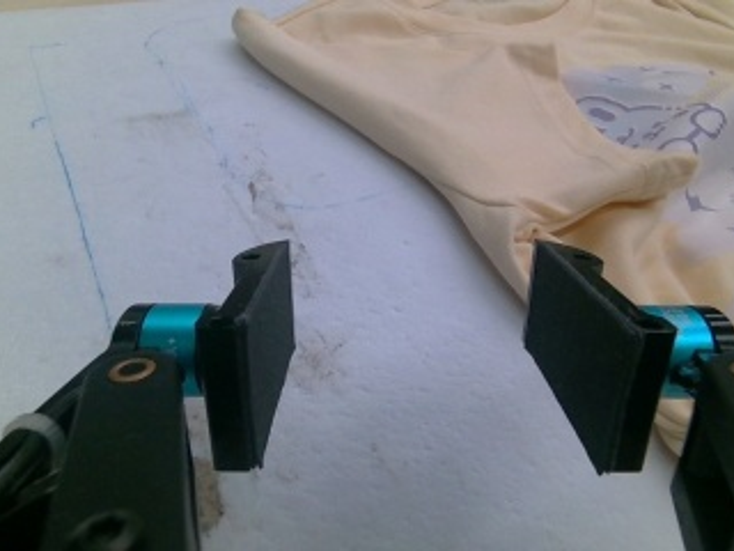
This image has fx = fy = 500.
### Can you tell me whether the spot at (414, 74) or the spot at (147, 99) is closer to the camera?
The spot at (147, 99).

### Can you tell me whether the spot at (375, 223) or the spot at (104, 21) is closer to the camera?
The spot at (375, 223).

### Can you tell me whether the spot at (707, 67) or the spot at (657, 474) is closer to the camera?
The spot at (657, 474).

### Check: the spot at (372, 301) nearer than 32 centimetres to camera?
Yes.

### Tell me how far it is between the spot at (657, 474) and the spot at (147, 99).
23 centimetres.

